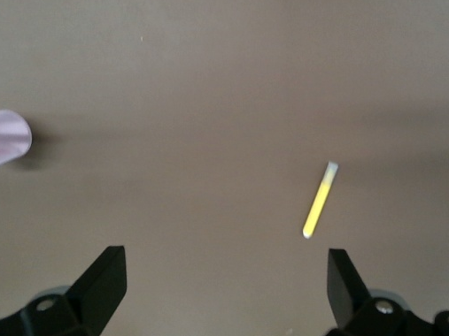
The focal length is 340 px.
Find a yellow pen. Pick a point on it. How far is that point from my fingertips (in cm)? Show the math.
Where the fingertips would meet: pixel (230, 256), depth ~ 16.4 cm
Yellow pen: pixel (322, 194), depth ~ 55.3 cm
Ahead = object depth - fingertip depth = 55.3 - 16.4 = 38.9 cm
Right of the fingertips ~ 12.4 cm
Down from the fingertips ~ 4.2 cm
Straight-line distance = sqrt(ahead**2 + right**2 + down**2) = sqrt(38.9**2 + 12.4**2 + 4.2**2) = 41.0 cm
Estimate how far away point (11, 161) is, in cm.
59.3
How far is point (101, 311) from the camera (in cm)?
12.7
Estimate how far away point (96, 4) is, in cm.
52.2
